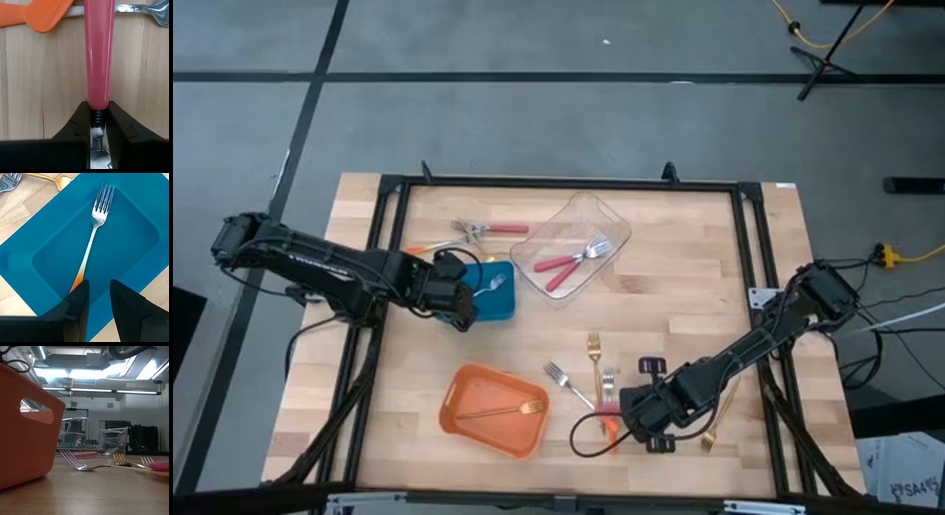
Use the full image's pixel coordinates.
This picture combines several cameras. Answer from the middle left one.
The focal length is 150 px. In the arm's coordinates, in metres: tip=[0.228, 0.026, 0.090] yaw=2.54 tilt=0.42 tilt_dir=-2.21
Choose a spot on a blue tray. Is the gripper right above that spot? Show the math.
Blue tray: pixel (168, 234)
Going straight down, the gripper lands at: (91, 278)
Offset right in the picture ≈ 0.101 m
Offset up in the picture ≈ 0.058 m
Picture right, in the arm's axes = (cos(yaw), sin(yaw)) = (cos(2.54), sin(2.54)) = (-0.824, 0.566)
Picture up, in the arm's axes = (-sin(yaw), cos(yaw)) = (-0.566, -0.824)
Move = offset right · picture right + offset up · picture up = 0.101 · (-0.824, 0.566) + 0.058 · (-0.566, -0.824) = (-0.116, 0.009) m
Goal = tip + move = (0.228, 0.026) + (-0.116, 0.009) = (0.112, 0.035) m
Distance to move = √((-0.116)² + 0.009²) = 0.116 m
Lined up (within 0.02 m)? 0.116 ≥ 0.02, so no
